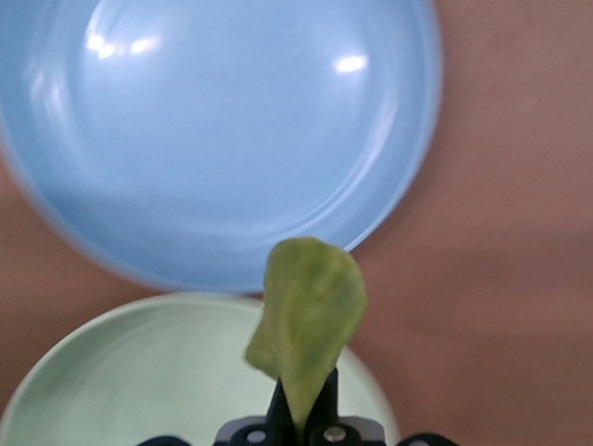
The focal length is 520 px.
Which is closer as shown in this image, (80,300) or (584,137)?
(584,137)

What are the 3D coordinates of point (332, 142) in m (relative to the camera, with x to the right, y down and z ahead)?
(0.018, -0.039, 0.245)

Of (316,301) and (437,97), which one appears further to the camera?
(437,97)

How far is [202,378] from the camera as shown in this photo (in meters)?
0.272

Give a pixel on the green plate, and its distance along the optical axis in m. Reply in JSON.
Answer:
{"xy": [116, 402], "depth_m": 0.277}

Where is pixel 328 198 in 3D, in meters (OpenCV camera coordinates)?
(0.016, -0.012, 0.245)

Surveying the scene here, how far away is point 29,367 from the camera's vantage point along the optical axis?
287 mm

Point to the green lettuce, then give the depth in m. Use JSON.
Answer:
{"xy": [303, 313], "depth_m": 0.140}

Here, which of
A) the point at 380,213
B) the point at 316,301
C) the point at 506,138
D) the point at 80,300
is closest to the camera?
the point at 316,301

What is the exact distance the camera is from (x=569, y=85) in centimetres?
24.8

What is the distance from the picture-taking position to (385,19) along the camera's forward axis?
0.234m

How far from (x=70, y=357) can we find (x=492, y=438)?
228 mm

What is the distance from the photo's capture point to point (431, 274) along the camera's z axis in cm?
26.7

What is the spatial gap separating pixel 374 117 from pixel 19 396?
216 millimetres

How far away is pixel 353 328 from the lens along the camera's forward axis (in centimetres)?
14.2

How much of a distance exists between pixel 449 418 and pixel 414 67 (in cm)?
19.0

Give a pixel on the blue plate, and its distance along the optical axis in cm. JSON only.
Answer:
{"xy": [208, 82], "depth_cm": 24.7}

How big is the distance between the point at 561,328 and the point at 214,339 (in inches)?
7.31

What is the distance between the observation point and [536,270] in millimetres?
265

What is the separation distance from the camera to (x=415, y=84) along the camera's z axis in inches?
9.14
